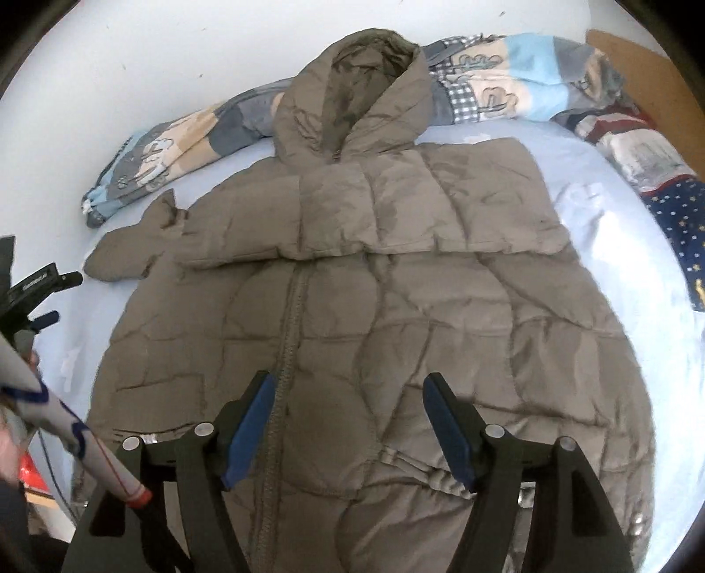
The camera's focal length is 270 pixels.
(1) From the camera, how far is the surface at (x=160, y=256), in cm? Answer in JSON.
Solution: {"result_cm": 29.7}
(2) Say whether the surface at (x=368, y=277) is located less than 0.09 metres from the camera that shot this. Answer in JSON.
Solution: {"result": false}
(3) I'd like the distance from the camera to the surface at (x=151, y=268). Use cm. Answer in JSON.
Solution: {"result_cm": 29.1}
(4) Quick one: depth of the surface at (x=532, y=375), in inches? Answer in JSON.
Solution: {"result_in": 5.4}
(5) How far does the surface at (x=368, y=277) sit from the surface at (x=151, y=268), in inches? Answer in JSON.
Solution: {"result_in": 11.4}
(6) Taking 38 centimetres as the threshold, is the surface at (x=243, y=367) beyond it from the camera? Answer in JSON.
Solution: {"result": false}
